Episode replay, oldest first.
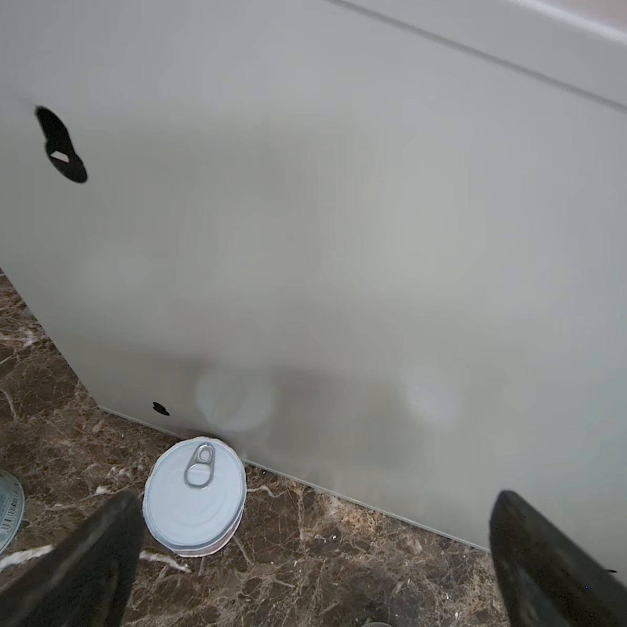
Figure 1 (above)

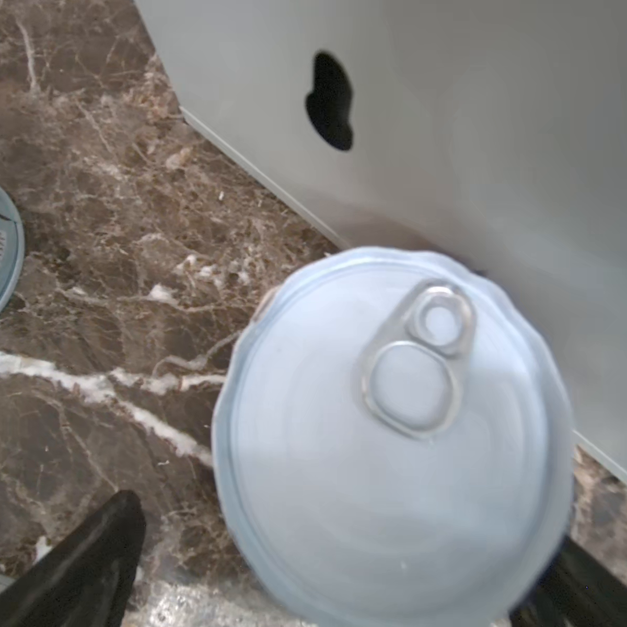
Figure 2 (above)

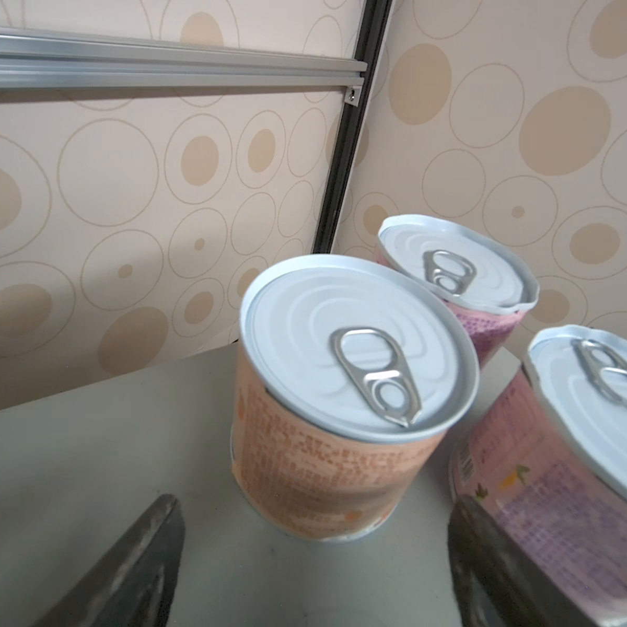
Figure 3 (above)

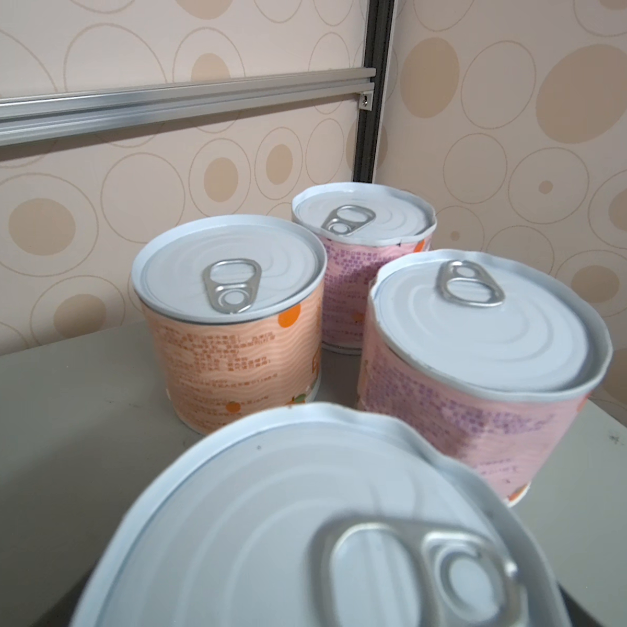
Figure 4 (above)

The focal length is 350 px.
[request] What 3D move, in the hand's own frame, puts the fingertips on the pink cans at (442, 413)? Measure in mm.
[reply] 38 mm right, then 18 mm up, then 17 mm forward
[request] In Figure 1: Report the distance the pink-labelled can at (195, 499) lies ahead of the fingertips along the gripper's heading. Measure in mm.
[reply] 117 mm
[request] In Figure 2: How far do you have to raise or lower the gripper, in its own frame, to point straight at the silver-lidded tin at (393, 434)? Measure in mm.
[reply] 34 mm up
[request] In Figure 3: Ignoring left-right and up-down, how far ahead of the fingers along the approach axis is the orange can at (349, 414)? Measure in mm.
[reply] 7 mm
